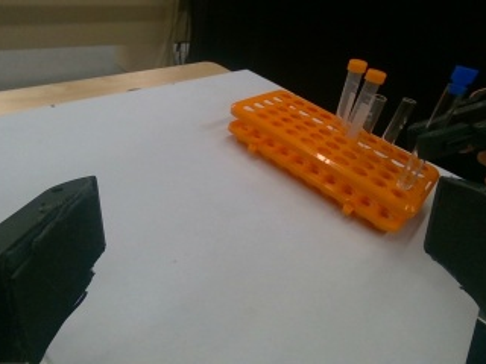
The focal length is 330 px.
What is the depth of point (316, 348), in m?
0.239
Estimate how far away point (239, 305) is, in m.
0.253
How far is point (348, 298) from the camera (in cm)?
28.0
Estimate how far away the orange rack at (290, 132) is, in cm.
37.0
